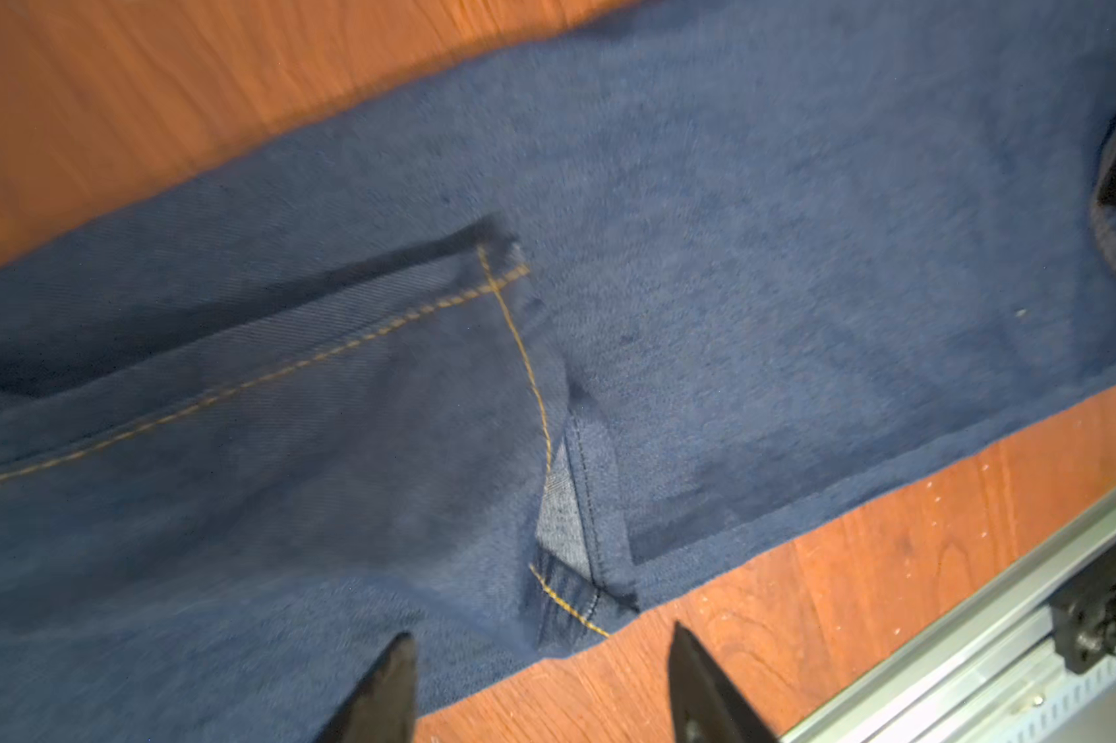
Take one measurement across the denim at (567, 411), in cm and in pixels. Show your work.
True span ~ 21.6 cm
Edges: (431, 78), (648, 607)
Apparent span = sqrt((648 - 431)**2 + (607 - 78)**2) = 572 px
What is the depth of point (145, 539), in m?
0.15
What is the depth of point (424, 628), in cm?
18.1
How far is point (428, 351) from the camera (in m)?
0.15
